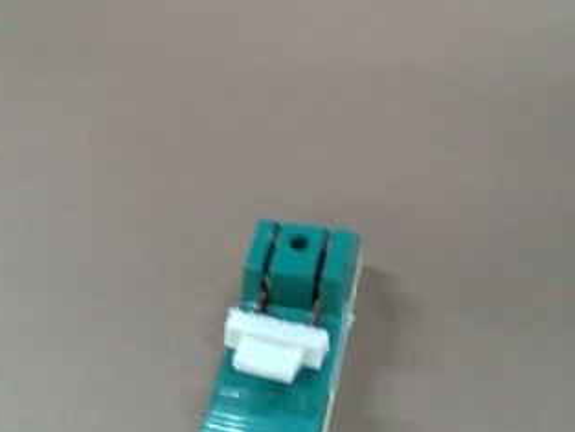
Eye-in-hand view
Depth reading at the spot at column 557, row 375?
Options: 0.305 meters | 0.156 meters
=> 0.305 meters
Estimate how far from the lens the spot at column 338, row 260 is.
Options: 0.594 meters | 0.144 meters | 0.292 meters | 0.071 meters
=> 0.292 meters
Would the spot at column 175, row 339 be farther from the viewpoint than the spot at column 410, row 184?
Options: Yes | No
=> No
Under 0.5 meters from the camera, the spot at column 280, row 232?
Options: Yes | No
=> Yes
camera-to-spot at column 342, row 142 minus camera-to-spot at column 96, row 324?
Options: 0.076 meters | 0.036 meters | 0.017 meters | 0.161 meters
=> 0.076 meters
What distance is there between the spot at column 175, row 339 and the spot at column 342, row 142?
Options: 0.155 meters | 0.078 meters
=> 0.155 meters
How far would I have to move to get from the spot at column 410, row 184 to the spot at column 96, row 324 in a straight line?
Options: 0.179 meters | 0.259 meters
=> 0.179 meters
